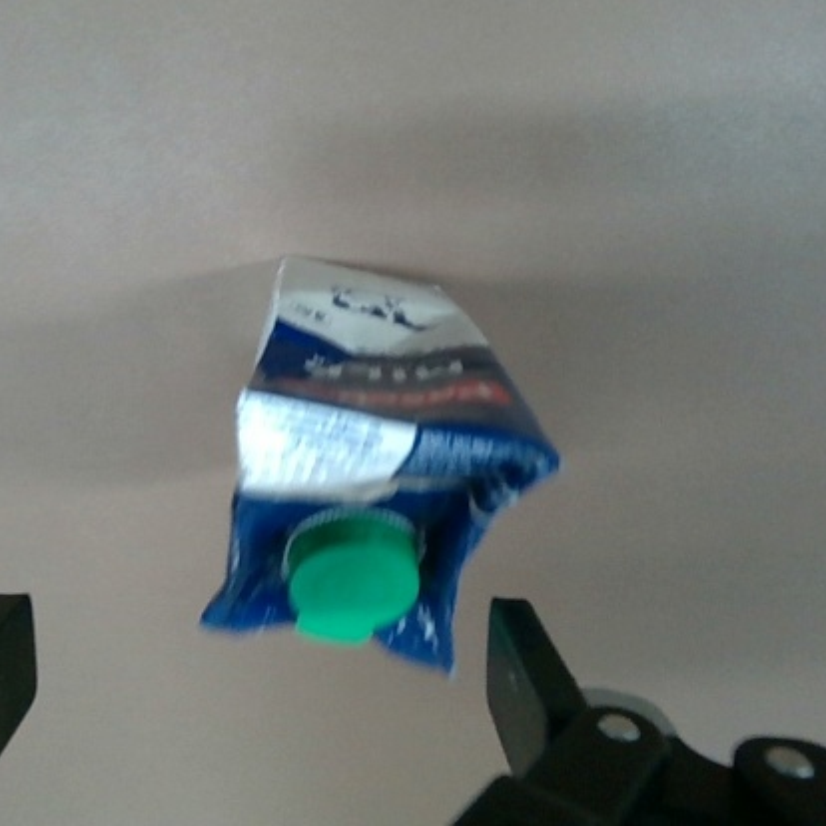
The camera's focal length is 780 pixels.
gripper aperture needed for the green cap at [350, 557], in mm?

28 mm

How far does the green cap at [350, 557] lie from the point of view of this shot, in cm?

16.4 cm

